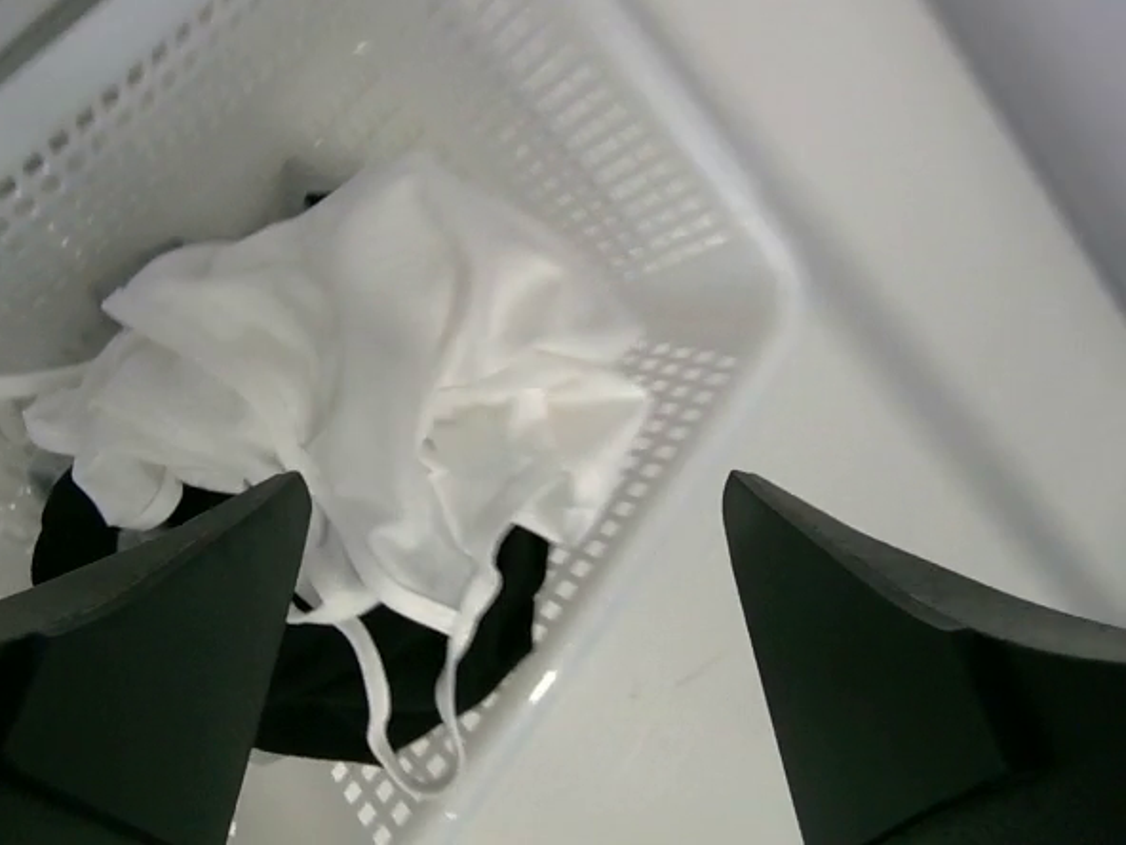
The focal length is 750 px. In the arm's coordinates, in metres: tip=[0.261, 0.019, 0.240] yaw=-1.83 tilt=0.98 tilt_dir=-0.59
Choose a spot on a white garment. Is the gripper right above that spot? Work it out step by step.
White garment: pixel (409, 349)
Spot straight below the gripper: (395, 460)
Offset right in the image ≈ 0.002 m
Offset up in the image ≈ 0.034 m
Image right, in the arm's axes = (cos(yaw), sin(yaw)) = (cos(-1.83), sin(-1.83)) = (-0.256, -0.967)
Image up, in the arm's axes = (-sin(yaw), cos(yaw)) = (0.967, -0.256)
Move = offset right × image right + offset up × image up = 0.002 × (-0.256, -0.967) + 0.034 × (0.967, -0.256) = (0.032, -0.011) m
Target = tip + move = (0.261, 0.019) + (0.032, -0.011) = (0.293, 0.008) m
Distance to move = √(0.032² + (-0.011)²) = 0.034 m
Lined up (within 0.02 m)? 0.034 ≥ 0.02, so no
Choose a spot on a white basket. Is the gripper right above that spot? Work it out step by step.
White basket: pixel (253, 54)
Spot straight below the gripper: (395, 460)
Offset right in the image ≈ -0.034 m
Offset up in the image ≈ 0.156 m
Image right, in the arm's axes = (cos(yaw), sin(yaw)) = (cos(-1.83), sin(-1.83)) = (-0.256, -0.967)
Image up, in the arm's axes = (-sin(yaw), cos(yaw)) = (0.967, -0.256)
Move = offset right × image right + offset up × image up = -0.034 × (-0.256, -0.967) + 0.156 × (0.967, -0.256) = (0.160, -0.007) m
Target = tip + move = (0.261, 0.019) + (0.160, -0.007) = (0.421, 0.012) m
Distance to move = √(0.160² + (-0.007)²) = 0.160 m
Lined up (within 0.02 m)? 0.160 ≥ 0.02, so no
